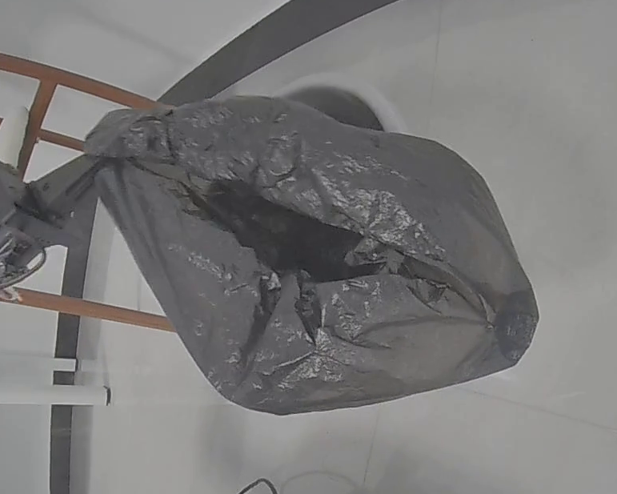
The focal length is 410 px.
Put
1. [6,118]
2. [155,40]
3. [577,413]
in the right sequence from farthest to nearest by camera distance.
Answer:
[155,40], [6,118], [577,413]

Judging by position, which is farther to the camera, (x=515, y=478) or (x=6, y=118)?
(x=6, y=118)

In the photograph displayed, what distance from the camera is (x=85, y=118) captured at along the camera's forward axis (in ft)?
3.720

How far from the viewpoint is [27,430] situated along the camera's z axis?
130.2cm

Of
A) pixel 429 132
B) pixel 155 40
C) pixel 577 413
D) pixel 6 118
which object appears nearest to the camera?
pixel 577 413

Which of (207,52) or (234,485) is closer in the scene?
(234,485)

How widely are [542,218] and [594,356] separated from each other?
13.9cm

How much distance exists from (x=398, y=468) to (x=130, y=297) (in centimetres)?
96.7

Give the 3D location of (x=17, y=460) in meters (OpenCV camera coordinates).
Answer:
(-1.171, 0.758, 1.260)

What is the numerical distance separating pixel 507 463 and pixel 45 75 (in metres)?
0.861

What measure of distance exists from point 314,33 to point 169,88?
1.345 ft

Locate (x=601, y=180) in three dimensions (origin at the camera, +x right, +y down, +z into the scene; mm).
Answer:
(266, -77, 349)

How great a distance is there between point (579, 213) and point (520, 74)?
178 millimetres

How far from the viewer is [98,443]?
3.805ft

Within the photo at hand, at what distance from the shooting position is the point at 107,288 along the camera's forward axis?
1.313 metres

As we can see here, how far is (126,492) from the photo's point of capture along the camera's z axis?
3.074 feet

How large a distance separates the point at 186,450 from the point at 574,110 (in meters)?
0.832

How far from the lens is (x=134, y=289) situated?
1.133 metres

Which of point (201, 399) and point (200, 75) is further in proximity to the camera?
point (200, 75)

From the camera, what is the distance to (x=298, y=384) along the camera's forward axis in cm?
19.5

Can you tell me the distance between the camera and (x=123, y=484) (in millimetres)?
962

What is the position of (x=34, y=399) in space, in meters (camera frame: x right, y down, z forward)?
(-0.780, 0.380, 0.972)

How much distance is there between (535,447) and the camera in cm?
31.5
